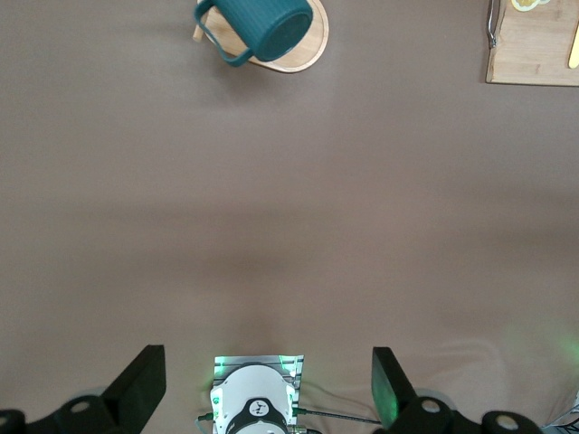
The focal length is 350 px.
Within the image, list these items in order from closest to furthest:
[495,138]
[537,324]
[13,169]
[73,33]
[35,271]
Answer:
[73,33] → [13,169] → [35,271] → [495,138] → [537,324]

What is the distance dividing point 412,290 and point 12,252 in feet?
2.61

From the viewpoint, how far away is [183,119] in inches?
23.68

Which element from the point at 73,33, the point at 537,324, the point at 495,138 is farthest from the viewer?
the point at 537,324

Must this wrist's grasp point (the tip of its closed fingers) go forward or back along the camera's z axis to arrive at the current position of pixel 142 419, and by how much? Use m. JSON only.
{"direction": "back", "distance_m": 0.035}

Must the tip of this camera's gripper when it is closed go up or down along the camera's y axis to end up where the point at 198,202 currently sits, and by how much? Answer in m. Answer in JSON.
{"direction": "up", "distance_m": 0.096}

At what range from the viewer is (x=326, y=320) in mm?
773

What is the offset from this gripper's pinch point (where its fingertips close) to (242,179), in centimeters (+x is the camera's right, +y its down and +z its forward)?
(-8.1, -13.9, 48.5)

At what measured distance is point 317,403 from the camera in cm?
84.0

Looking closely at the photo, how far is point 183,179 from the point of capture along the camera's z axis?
0.63 metres

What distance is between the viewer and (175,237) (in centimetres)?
66.0

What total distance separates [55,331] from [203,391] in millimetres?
326

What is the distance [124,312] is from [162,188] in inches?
10.44

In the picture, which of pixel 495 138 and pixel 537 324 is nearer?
pixel 495 138

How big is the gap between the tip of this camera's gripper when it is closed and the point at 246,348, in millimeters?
640

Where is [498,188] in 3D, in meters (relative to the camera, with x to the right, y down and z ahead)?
(0.443, -0.070, 0.746)

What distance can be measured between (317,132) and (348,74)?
0.11 m

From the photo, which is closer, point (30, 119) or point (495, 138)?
point (30, 119)

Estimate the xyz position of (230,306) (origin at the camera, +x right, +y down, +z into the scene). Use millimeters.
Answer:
(-128, 178, 723)

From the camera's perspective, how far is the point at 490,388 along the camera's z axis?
0.92 metres

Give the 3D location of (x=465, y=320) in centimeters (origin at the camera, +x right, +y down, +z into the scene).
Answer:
(41.7, 24.0, 84.0)

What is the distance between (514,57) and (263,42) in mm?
548

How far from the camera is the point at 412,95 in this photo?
655 millimetres

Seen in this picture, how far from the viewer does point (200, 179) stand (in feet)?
2.09

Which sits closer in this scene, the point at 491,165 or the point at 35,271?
the point at 35,271

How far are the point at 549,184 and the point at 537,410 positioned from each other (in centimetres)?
66.5

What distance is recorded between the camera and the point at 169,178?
0.63m
